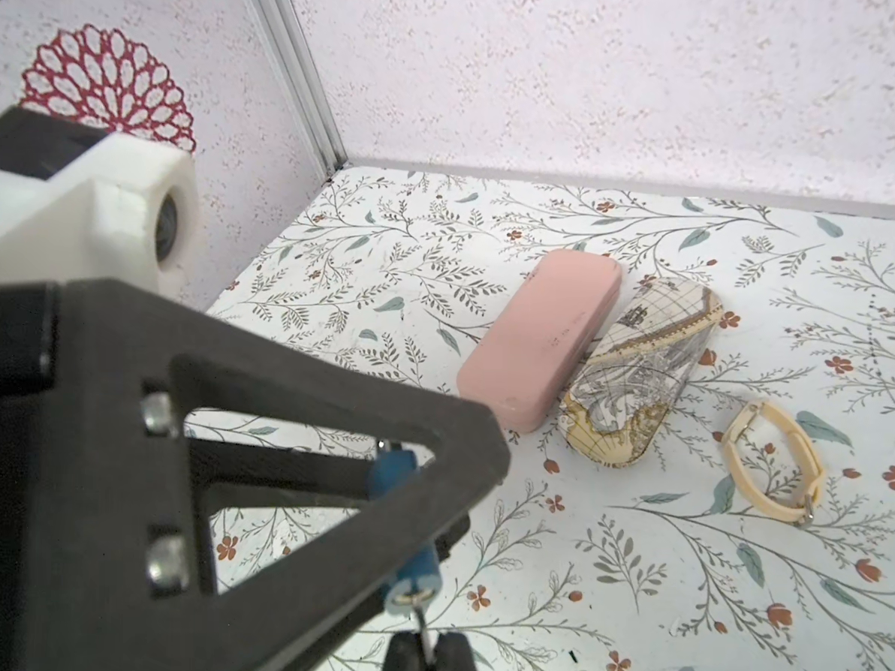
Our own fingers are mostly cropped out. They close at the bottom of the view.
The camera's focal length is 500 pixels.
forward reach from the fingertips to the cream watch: 19.5cm.
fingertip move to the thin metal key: Right 0.1cm / up 0.6cm / back 0.2cm.
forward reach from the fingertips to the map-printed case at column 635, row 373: 23.8cm.
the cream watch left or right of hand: Right.
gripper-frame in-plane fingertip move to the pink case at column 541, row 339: Right 8.8cm / down 6.1cm.
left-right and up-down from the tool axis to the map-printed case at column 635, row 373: Right 14.0cm / down 6.3cm.
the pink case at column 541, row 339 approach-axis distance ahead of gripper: 29.0cm.
